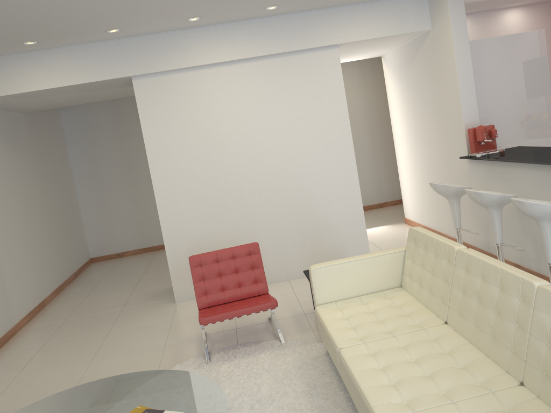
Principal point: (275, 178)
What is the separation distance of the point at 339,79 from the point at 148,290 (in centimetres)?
382

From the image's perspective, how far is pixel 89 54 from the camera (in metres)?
5.40

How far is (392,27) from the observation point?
577 cm

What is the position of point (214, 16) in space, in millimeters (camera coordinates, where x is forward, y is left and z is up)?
(5173, 657, 1760)

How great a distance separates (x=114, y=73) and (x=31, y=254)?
2903 millimetres

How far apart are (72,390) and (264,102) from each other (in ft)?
12.1

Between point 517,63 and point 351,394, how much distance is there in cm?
457

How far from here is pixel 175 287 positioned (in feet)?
19.0

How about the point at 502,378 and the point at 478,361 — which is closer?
the point at 502,378

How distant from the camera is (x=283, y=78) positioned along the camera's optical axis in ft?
18.9

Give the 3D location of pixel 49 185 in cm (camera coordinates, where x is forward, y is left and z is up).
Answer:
(761, 362, -12)

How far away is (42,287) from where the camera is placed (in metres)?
6.69

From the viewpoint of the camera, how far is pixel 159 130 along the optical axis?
5636 millimetres

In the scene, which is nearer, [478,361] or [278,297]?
[478,361]

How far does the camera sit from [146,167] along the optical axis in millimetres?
9015

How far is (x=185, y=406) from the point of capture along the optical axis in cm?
270

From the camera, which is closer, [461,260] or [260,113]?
[461,260]

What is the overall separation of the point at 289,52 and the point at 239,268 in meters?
2.67

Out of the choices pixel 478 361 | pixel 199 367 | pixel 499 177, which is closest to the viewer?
pixel 478 361

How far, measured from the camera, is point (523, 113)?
572 centimetres

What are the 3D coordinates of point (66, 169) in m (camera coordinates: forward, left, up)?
(8.60, 3.77, 0.17)

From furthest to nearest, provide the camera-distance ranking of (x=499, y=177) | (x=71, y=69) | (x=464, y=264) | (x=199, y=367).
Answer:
(x=71, y=69) → (x=499, y=177) → (x=199, y=367) → (x=464, y=264)

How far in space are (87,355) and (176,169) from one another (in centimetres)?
221
